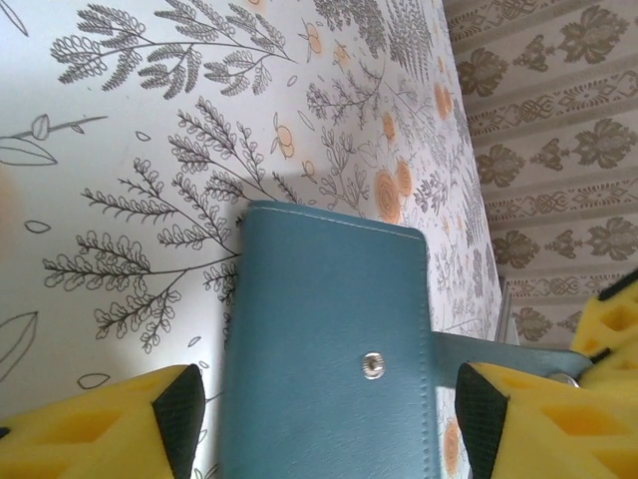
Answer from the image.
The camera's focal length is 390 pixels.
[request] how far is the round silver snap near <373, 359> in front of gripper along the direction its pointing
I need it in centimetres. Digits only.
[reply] 3.5
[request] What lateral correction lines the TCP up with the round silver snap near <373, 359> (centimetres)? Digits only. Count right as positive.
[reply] +1.6
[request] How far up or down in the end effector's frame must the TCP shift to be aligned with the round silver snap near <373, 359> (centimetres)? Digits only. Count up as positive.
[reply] -2.5
